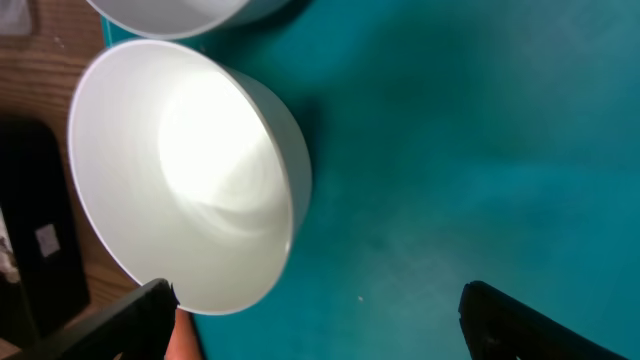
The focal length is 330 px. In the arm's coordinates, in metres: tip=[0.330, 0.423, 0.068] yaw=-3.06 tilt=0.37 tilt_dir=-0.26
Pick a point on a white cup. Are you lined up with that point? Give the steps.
White cup: pixel (190, 155)
Spot straight below the gripper: (366, 210)
Error right in the picture ≈ -0.097 m
Error up in the picture ≈ 0.021 m
Picture right, in the arm's axes = (cos(yaw), sin(yaw)) = (cos(-3.06), sin(-3.06)) = (-0.997, -0.082)
Picture up, in the arm's axes = (-sin(yaw), cos(yaw)) = (0.082, -0.997)
Move = error right × picture right + error up × picture up = -0.097 × (-0.997, -0.082) + 0.021 × (0.082, -0.997) = (0.098, -0.013) m
Goal = tip + move = (0.330, 0.423) + (0.098, -0.013) = (0.428, 0.410) m
Distance to move = √(0.098² + (-0.013)²) = 0.099 m
Lined up (within 0.02 m)? 0.099 ≥ 0.02, so no
